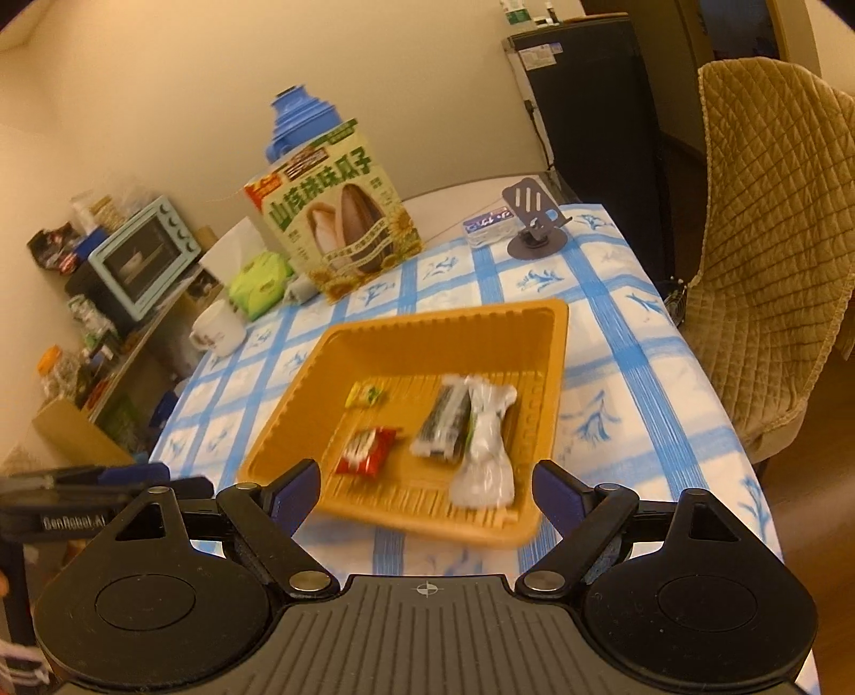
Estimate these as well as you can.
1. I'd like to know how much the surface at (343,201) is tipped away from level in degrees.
90
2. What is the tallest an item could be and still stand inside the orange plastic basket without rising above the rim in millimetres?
64
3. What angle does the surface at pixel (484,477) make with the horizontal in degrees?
8
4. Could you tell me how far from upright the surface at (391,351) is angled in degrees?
15
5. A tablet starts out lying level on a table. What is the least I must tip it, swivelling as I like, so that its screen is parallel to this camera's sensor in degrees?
54
